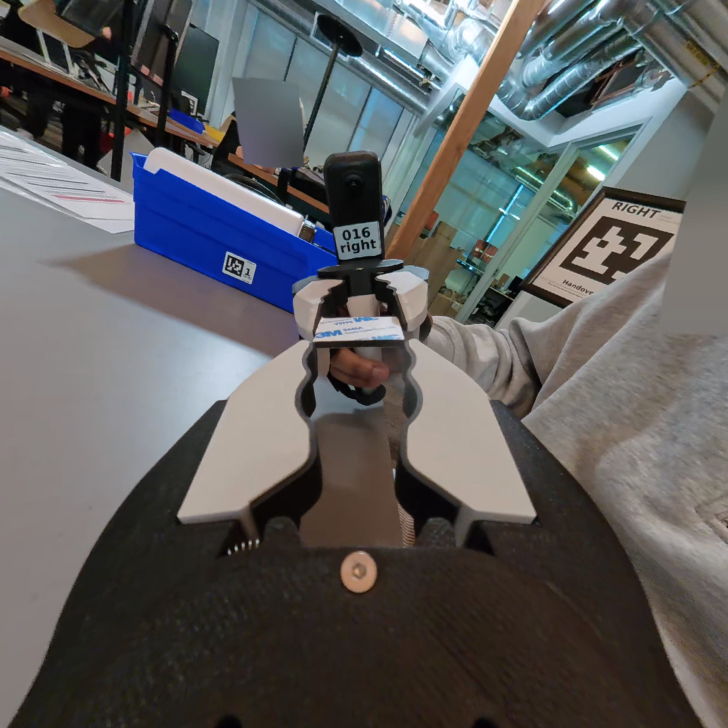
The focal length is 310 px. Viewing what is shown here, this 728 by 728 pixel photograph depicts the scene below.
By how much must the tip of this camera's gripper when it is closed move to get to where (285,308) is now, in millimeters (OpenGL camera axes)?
(-112, 70, -294)

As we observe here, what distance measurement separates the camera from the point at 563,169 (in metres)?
3.345

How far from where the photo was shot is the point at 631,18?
5.967 ft

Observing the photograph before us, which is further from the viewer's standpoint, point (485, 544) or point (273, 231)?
point (273, 231)

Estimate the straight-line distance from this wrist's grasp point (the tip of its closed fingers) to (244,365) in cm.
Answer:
18.4

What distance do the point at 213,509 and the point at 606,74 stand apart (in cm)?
463.9

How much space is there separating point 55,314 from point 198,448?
0.258m

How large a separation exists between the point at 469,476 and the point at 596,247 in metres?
0.918

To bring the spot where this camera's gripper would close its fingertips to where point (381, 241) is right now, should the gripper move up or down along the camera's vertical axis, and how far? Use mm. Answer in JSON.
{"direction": "up", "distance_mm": 98}

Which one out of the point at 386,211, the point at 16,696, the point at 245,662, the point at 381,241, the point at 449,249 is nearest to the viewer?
the point at 245,662

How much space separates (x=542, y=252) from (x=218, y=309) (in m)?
4.894

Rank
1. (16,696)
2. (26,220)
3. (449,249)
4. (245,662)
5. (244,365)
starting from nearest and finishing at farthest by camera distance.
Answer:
1. (245,662)
2. (16,696)
3. (244,365)
4. (26,220)
5. (449,249)

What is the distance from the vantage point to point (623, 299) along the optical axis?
29.2 cm

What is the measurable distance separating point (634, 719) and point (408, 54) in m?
5.881

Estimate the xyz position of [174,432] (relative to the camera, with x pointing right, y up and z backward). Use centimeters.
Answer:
(-12.3, -4.5, -19.8)

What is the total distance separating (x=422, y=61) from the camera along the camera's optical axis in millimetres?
4192

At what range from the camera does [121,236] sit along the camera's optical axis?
15.67 inches

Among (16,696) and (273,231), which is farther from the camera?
(273,231)

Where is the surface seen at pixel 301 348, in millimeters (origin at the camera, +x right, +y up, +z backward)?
(-24, 6, -118)

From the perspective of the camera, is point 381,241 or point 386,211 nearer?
point 381,241

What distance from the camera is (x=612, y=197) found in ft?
2.480

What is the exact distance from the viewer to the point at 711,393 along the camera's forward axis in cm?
19.2

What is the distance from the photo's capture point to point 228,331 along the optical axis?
32.7 cm

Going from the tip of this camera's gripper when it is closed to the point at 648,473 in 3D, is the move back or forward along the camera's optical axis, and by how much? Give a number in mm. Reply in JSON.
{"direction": "forward", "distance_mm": 57}

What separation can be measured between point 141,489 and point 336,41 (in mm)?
3659

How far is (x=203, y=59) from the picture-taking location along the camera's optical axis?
4381mm

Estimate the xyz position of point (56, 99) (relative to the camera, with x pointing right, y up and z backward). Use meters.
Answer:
(-1.772, 1.522, -1.761)
